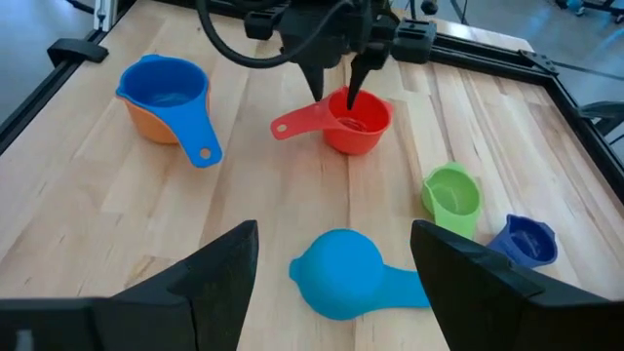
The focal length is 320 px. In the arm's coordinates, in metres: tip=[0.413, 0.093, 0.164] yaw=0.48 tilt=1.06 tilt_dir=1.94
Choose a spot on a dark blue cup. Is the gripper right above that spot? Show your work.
Dark blue cup: at (523, 242)
Spot straight below the gripper: (279, 346)
Gap right in the image ≈ 0.257 m
Gap up in the image ≈ 0.109 m
Image right, in the arm's axes = (cos(yaw), sin(yaw)) = (cos(0.48), sin(0.48)) = (0.887, 0.462)
Image up, in the arm's axes = (-sin(yaw), cos(yaw)) = (-0.462, 0.887)
Move = gap right · image right + gap up · image up = 0.257 · (0.887, 0.462) + 0.109 · (-0.462, 0.887) = (0.178, 0.215) m
New position = tip + move = (0.413, 0.093) + (0.178, 0.215) = (0.591, 0.308) m
Distance to move = √(0.178² + 0.215²) = 0.279 m
Lined up (within 0.02 m)? 0.279 ≥ 0.02, so no
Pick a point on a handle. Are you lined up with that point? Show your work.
Handle: at (185, 117)
Spot straight below the gripper: (279, 346)
Gap right in the image ≈ -0.105 m
Gap up in the image ≈ 0.171 m
Image right, in the arm's axes = (cos(yaw), sin(yaw)) = (cos(0.48), sin(0.48)) = (0.887, 0.462)
Image up, in the arm's axes = (-sin(yaw), cos(yaw)) = (-0.462, 0.887)
Move = gap right · image right + gap up · image up = -0.105 · (0.887, 0.462) + 0.171 · (-0.462, 0.887) = (-0.172, 0.103) m
New position = tip + move = (0.413, 0.093) + (-0.172, 0.103) = (0.241, 0.196) m
Distance to move = √((-0.172)² + 0.103²) = 0.200 m
Lined up (within 0.02 m)? 0.200 ≥ 0.02, so no
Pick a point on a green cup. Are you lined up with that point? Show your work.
Green cup: at (451, 194)
Spot straight below the gripper: (279, 346)
Gap right in the image ≈ 0.180 m
Gap up in the image ≈ 0.155 m
Image right, in the arm's axes = (cos(yaw), sin(yaw)) = (cos(0.48), sin(0.48)) = (0.887, 0.462)
Image up, in the arm's axes = (-sin(yaw), cos(yaw)) = (-0.462, 0.887)
Move = gap right · image right + gap up · image up = 0.180 · (0.887, 0.462) + 0.155 · (-0.462, 0.887) = (0.088, 0.221) m
New position = tip + move = (0.413, 0.093) + (0.088, 0.221) = (0.501, 0.314) m
Distance to move = √(0.088² + 0.221²) = 0.238 m
Lined up (within 0.02 m)? 0.238 ≥ 0.02, so no
